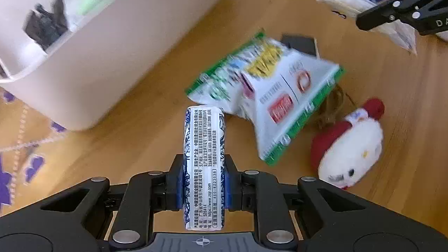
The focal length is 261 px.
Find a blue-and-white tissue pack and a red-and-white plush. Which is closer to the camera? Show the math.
Blue-and-white tissue pack: pixel (203, 149), depth ≈ 11.7 cm
Red-and-white plush: pixel (349, 146), depth ≈ 18.1 cm
Compare the depths: 11.7 < 18.1
Closer: blue-and-white tissue pack
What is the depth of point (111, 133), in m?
0.231
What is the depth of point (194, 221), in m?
0.102
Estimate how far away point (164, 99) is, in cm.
24.5
